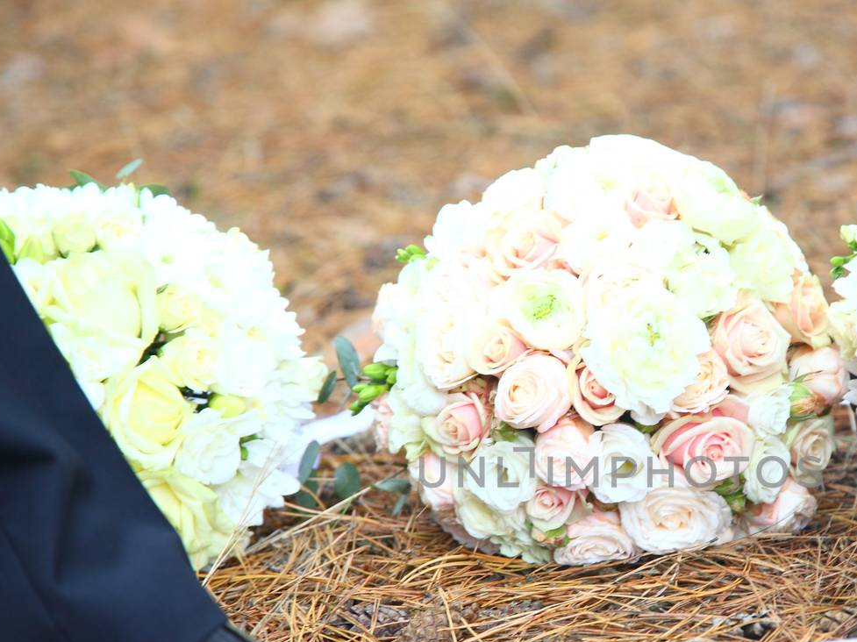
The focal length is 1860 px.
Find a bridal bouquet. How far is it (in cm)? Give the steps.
Position in the image: (608, 360)
Edge pixels: (364, 367), (844, 367)
Size in the image = 844 − 364 = 480 px
Actual size ≈ 25.1 cm
Distance from the camera = focal length × actual size ÷ size in the image = 1860 × 25.1 ÷ 480 = 97.3 cm
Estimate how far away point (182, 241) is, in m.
1.01
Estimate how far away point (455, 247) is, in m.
1.00
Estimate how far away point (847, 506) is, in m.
1.07
